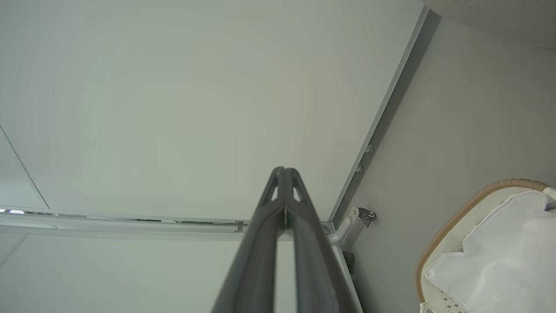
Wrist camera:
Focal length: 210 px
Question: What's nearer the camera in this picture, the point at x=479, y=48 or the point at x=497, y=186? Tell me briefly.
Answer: Pretty sure it's the point at x=497, y=186.

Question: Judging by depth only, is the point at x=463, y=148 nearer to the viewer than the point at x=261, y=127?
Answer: Yes.

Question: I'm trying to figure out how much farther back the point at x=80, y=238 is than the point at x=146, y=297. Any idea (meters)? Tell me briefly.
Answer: Around 0.085 m deeper.

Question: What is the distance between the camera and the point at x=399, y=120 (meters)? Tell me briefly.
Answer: The depth is 0.657 m.

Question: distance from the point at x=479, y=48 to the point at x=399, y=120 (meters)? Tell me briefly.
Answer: About 0.262 m apart.

